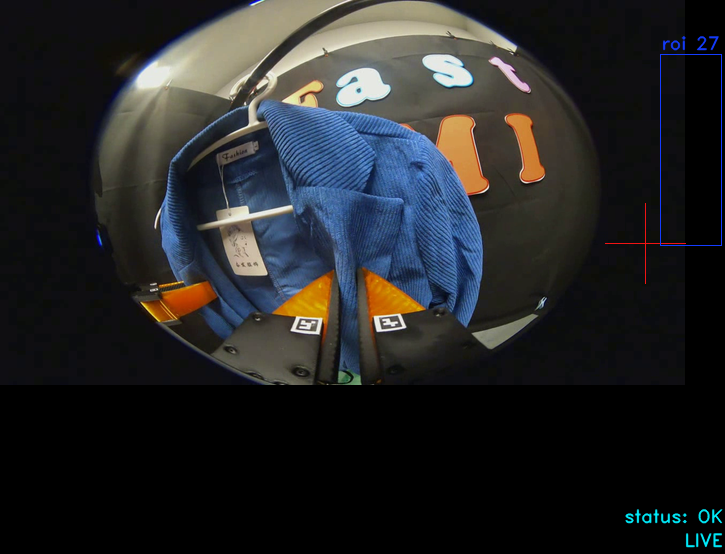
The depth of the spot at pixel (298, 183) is 127 mm.
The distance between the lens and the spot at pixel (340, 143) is 136 mm.
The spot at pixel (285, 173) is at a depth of 132 mm.
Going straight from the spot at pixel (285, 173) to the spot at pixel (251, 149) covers 70 mm.
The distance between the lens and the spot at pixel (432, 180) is 141 mm.
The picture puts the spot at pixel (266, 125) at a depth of 147 mm.
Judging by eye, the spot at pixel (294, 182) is 132 mm from the camera.
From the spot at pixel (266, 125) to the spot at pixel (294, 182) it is 80 mm.
